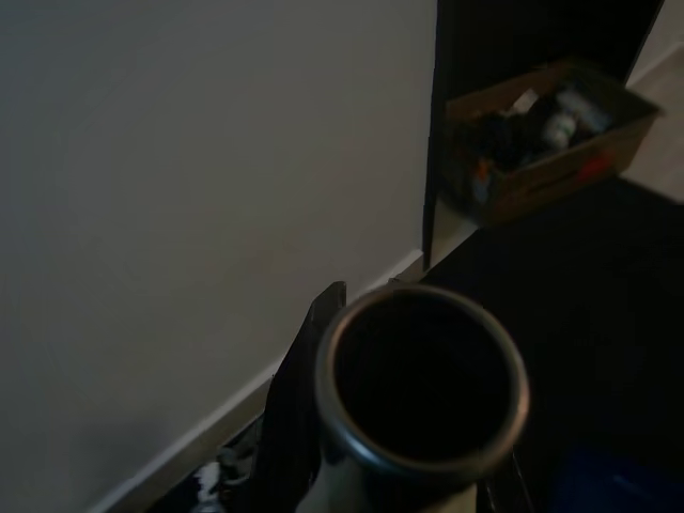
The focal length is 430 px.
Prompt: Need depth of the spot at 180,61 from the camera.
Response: 30.1 centimetres.

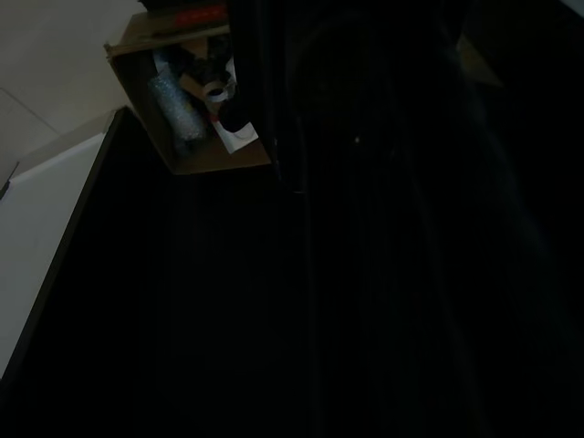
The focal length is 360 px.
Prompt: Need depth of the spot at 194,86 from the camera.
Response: 60.7 centimetres.

